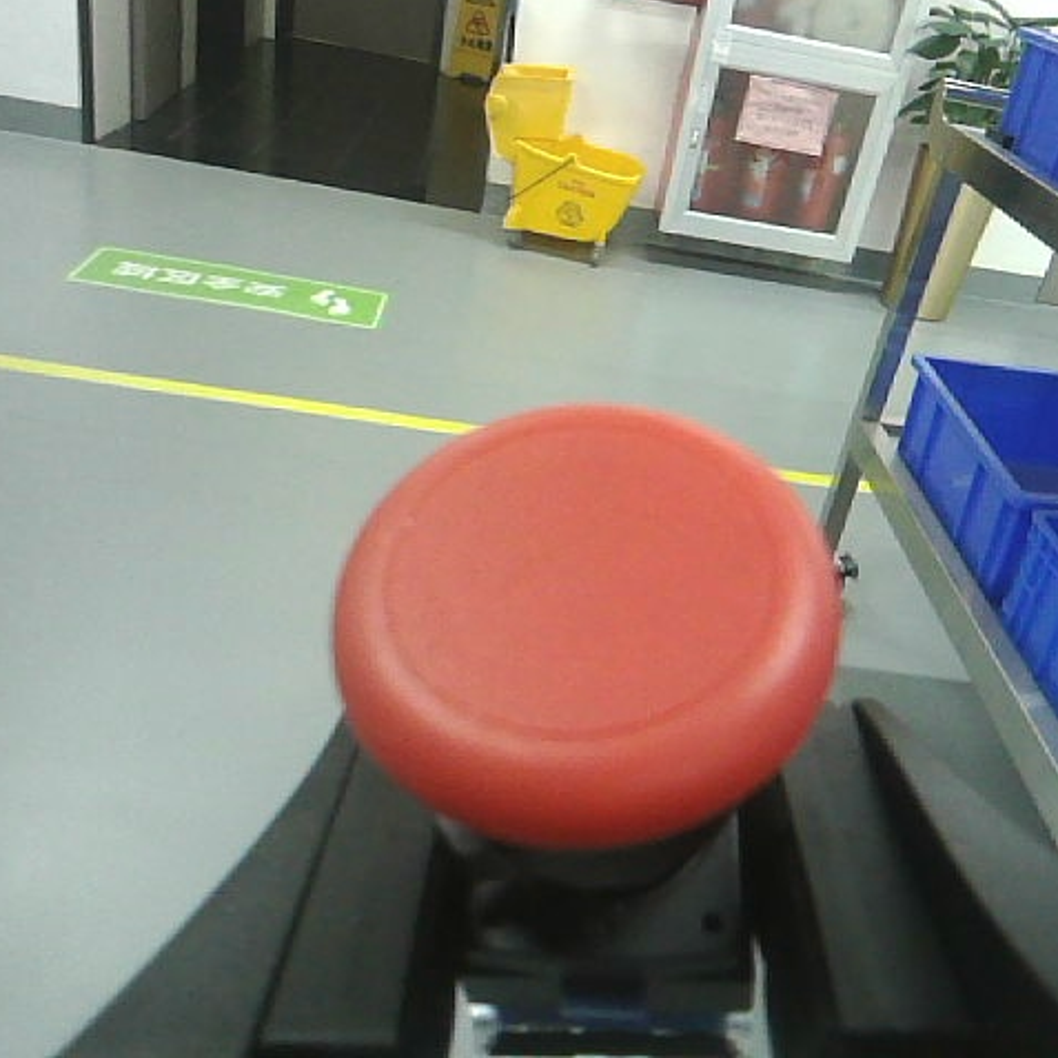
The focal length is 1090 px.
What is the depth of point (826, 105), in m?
3.579
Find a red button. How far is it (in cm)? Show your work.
Location: (591, 597)
Edge pixels: (336, 626), (837, 626)
Span in the image = 837 − 336 = 501 px
Physical span ≈ 3.8 cm
Distance = focal length × physical span ÷ span in the image = 1090 × 3.8 ÷ 501 = 8.3 cm
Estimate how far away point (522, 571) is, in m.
0.086
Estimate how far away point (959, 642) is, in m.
1.415
